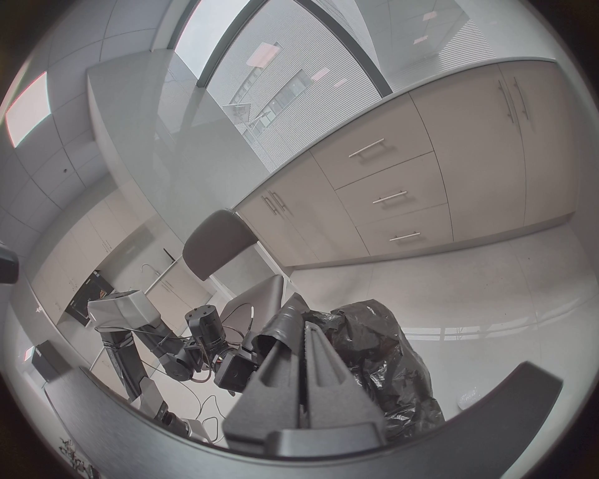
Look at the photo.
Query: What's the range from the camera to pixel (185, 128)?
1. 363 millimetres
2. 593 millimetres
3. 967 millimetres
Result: 3
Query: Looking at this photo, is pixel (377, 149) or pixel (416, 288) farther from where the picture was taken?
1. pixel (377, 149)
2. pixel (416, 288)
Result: 2
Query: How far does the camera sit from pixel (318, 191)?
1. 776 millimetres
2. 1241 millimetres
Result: 1
